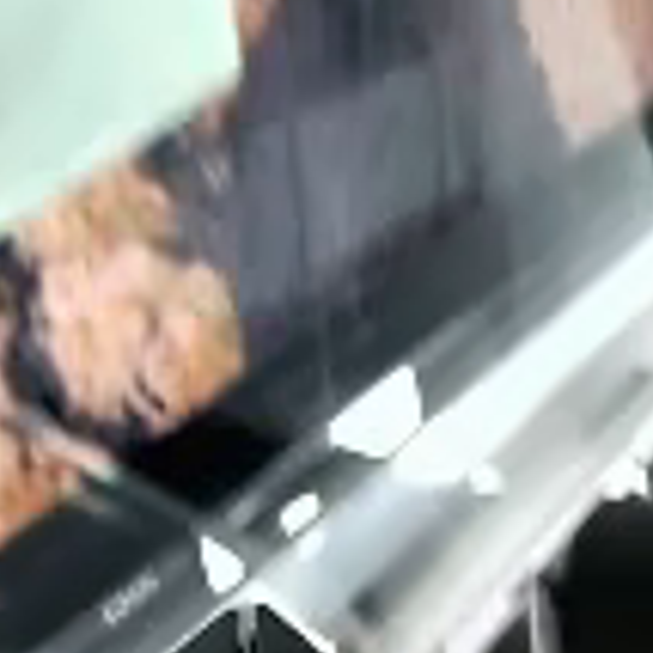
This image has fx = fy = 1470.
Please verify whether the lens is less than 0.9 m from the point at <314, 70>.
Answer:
yes
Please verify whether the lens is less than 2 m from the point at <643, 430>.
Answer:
yes
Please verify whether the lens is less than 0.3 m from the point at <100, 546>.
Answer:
no
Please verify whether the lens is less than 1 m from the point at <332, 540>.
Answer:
yes
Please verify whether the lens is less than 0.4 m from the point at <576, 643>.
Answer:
no
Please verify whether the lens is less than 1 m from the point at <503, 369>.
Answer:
yes
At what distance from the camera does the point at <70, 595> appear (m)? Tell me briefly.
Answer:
I'd estimate 0.502 m.
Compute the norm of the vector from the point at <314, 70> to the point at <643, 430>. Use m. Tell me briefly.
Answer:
My estimate is 0.342 m.
